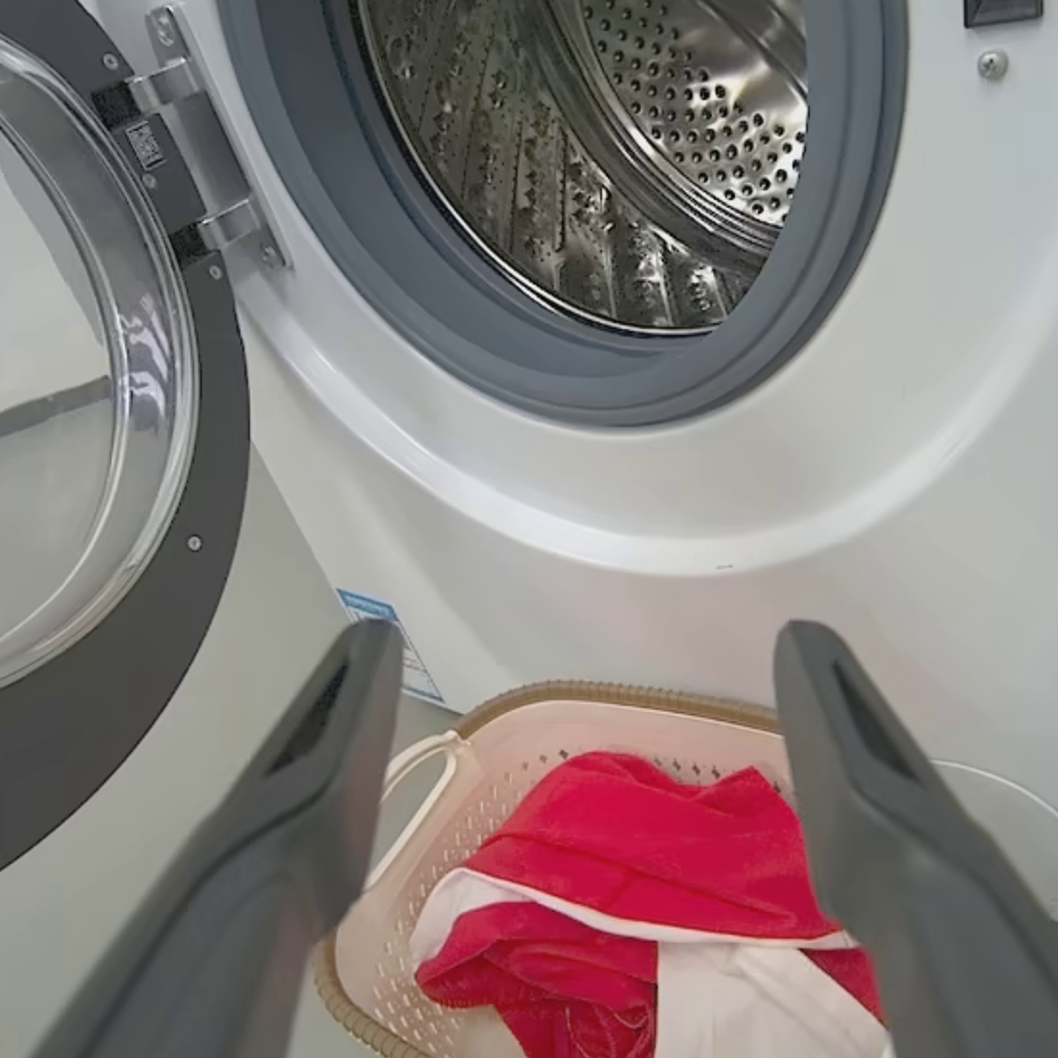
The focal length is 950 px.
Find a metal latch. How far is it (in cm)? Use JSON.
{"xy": [168, 118], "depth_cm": 49.0}
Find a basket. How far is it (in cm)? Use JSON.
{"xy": [535, 724], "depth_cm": 57.4}
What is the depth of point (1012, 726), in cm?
41.9
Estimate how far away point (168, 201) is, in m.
0.50
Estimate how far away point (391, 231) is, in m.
0.52
